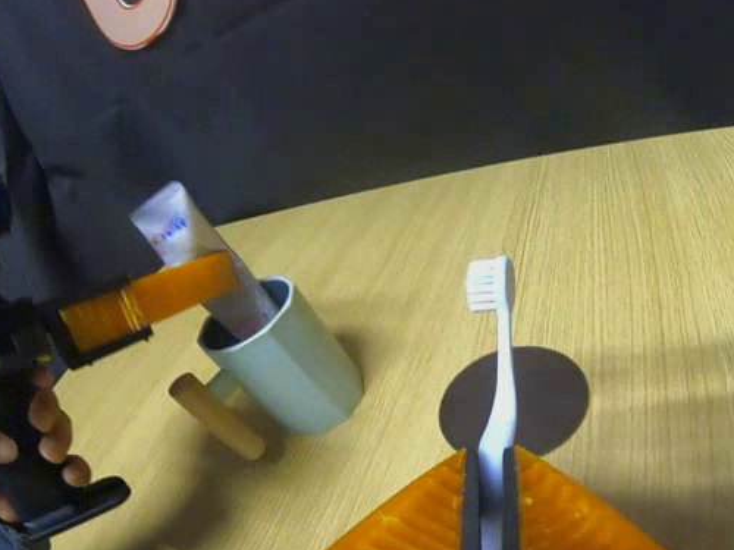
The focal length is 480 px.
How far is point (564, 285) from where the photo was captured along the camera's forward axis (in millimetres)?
357

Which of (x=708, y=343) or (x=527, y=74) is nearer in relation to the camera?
(x=708, y=343)

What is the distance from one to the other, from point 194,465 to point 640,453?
14.05 inches

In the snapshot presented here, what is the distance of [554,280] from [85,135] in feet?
2.592

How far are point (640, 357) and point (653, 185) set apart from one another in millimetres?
228

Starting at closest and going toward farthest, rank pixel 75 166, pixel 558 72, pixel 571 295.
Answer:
pixel 571 295
pixel 558 72
pixel 75 166

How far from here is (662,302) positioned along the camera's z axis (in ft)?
0.970

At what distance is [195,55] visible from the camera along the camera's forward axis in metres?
0.591

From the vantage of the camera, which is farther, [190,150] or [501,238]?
[190,150]

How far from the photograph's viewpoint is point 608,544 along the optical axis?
7.9 centimetres

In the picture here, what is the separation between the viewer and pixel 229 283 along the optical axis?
287mm

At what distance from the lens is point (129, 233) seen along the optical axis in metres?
0.804

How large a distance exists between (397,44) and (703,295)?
1.385 ft

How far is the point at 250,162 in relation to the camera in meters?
0.729

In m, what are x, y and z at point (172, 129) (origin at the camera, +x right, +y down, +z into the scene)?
(-0.333, -0.268, 0.729)

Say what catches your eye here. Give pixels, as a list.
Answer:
- pale green cup (288,364)
- white toothbrush (505,386)

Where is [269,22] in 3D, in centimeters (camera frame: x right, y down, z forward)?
(-13.6, -34.5, 51.2)

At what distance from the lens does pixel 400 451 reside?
299mm
